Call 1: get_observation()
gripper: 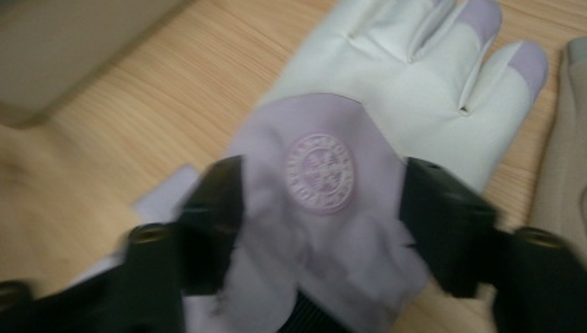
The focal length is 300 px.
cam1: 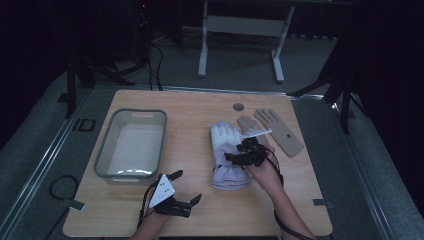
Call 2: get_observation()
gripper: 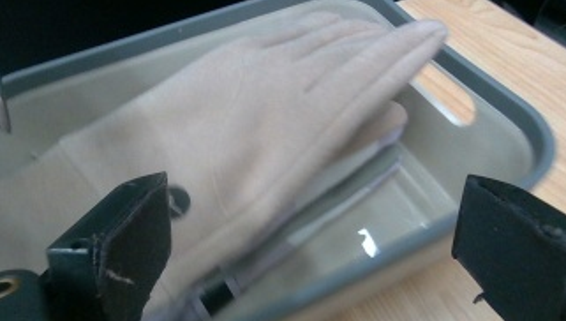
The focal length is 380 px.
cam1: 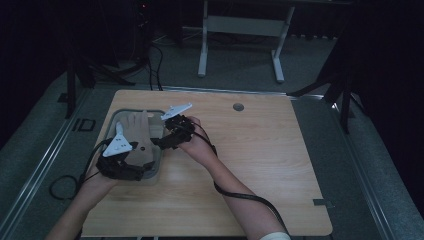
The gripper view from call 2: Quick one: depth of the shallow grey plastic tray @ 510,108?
19.5 cm, roughly.
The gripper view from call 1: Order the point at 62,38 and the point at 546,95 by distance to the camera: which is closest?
I'd say the point at 546,95.
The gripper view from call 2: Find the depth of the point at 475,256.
8.8 cm from the camera.
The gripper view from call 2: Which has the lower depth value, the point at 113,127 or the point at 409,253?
That's the point at 409,253.
